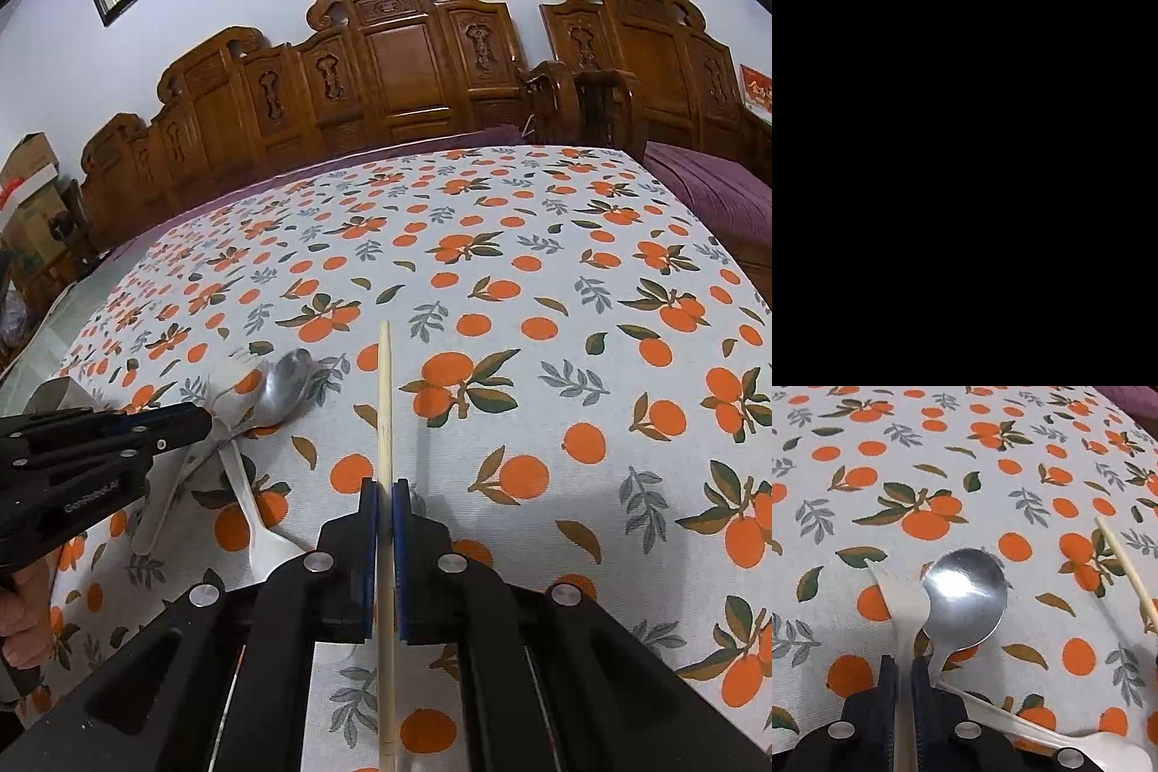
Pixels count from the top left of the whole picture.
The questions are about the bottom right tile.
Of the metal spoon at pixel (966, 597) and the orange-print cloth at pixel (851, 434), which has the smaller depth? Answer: The metal spoon
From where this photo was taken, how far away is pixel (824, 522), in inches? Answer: 7 inches
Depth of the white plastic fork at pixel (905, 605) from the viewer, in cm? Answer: 16 centimetres
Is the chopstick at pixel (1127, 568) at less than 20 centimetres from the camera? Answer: Yep
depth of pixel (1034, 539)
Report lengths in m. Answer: 0.20 metres
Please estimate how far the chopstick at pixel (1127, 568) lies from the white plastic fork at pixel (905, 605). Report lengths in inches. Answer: 5 inches
